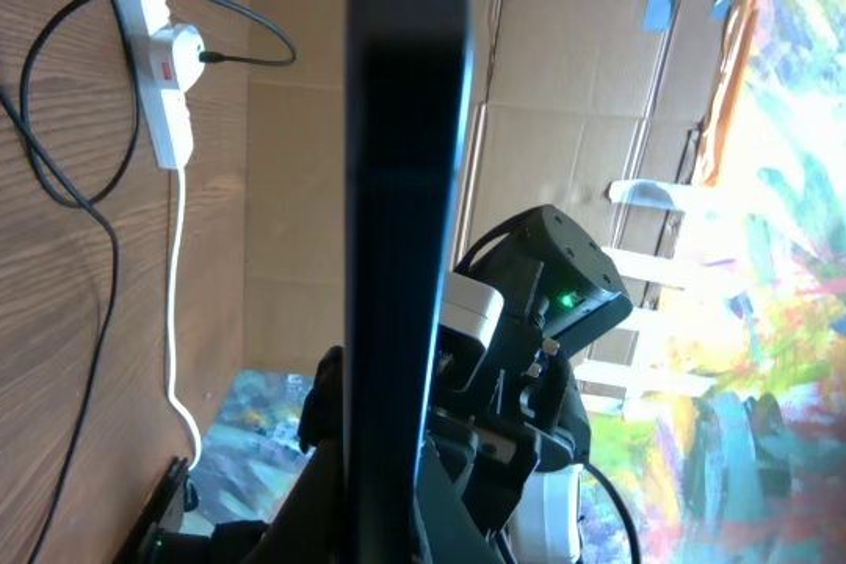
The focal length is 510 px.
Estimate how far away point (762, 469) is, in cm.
118.7
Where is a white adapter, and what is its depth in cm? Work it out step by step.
Location: (166, 41)
Edges: (138, 87), (200, 72)
Size in the image = √((200 - 138)² + (87 - 72)²) = 64 px
Physical size ≈ 6.3 cm
Depth = focal length · physical size / size in the image = 510 · 6.3 / 64 = 50.2 cm
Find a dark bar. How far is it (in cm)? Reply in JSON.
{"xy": [381, 354], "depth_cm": 6.0}
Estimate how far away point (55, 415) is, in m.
0.41
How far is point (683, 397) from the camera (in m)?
1.14
